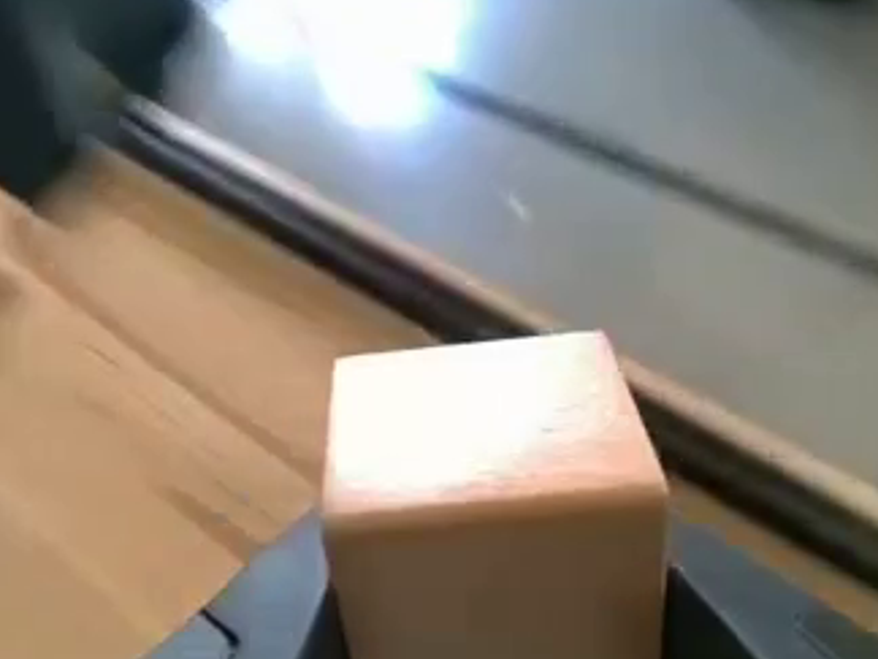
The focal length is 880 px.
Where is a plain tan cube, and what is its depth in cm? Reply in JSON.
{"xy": [497, 489], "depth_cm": 8.0}
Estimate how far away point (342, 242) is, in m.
0.472
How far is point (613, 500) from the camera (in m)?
0.078
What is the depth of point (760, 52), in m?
2.373
